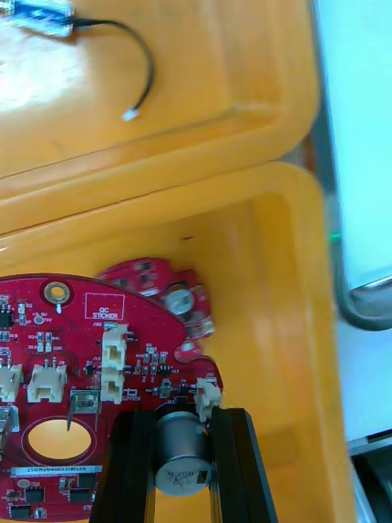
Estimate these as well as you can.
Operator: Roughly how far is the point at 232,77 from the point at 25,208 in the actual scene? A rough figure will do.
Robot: 13 centimeters
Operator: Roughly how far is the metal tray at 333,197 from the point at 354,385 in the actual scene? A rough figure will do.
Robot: 18 centimeters
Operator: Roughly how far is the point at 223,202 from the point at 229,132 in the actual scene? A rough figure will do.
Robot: 3 centimeters
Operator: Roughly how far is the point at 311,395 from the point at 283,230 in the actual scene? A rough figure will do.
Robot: 11 centimeters
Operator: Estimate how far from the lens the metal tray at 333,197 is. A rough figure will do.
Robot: 23 centimeters
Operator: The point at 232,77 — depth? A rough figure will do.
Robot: 20 centimeters
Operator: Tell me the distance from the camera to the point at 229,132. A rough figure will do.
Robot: 16 centimeters
